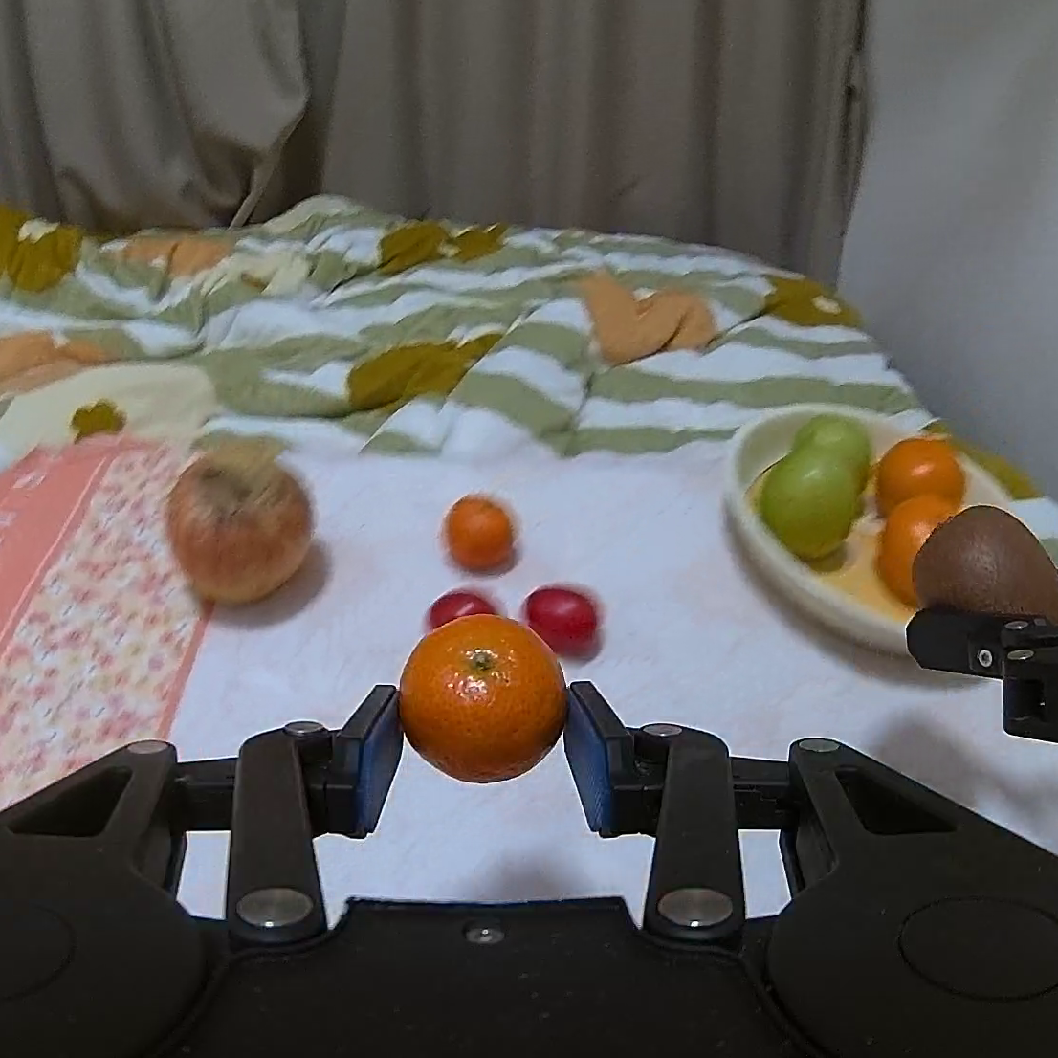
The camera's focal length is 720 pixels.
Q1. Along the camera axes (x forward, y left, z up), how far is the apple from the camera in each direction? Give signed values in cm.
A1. (29.4, 10.6, 0.4)

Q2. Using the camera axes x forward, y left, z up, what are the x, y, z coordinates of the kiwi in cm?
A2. (17.8, -15.0, -0.7)

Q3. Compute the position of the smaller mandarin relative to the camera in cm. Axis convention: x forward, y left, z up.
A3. (34.2, 0.4, 0.5)

